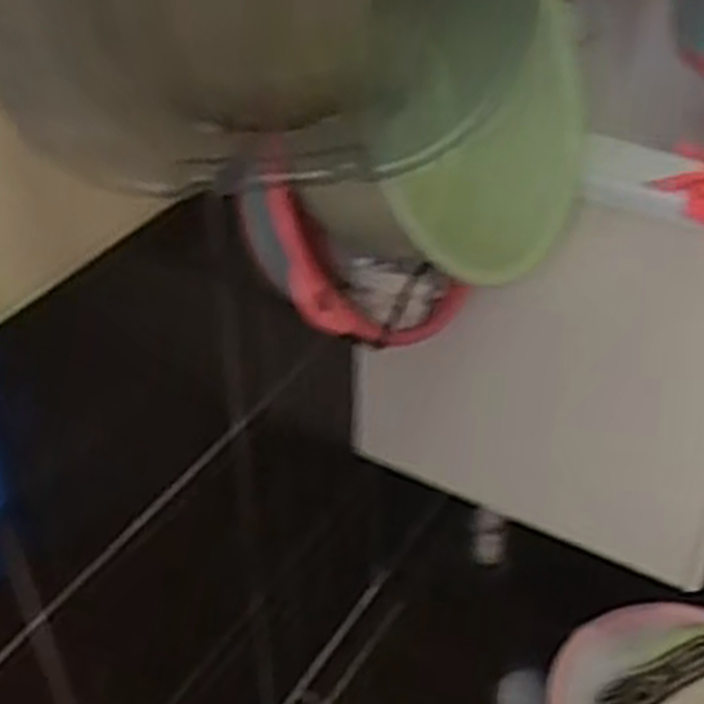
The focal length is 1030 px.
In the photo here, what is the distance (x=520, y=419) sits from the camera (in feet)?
3.802

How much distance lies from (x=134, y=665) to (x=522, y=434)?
60.0cm

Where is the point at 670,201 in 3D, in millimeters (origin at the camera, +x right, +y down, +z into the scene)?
(293, -138, 957)

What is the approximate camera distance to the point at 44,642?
960 millimetres

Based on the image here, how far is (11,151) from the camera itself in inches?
27.59

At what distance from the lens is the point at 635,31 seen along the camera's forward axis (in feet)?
4.207

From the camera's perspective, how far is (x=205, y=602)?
1.329 metres

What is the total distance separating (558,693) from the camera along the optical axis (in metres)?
1.369

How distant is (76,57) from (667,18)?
812 mm

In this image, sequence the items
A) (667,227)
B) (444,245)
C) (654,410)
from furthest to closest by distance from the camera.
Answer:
1. (654,410)
2. (667,227)
3. (444,245)

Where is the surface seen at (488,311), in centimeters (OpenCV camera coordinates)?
(13.9, -3.9, 104.7)

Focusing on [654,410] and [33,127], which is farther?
[654,410]

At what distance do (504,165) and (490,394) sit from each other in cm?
34.7

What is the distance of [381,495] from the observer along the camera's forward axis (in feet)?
5.427

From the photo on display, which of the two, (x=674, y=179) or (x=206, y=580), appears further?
(x=206, y=580)

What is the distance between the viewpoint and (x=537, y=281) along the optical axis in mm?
1003

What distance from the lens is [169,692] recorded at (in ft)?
4.551

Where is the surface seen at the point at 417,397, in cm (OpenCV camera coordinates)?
(7.5, 5.3, 118.3)

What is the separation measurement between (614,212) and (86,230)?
0.488 meters

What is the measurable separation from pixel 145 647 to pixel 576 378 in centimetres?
66.8

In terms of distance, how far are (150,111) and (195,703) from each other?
97.5cm

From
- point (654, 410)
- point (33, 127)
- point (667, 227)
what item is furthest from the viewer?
point (654, 410)

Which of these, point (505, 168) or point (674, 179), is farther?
point (674, 179)
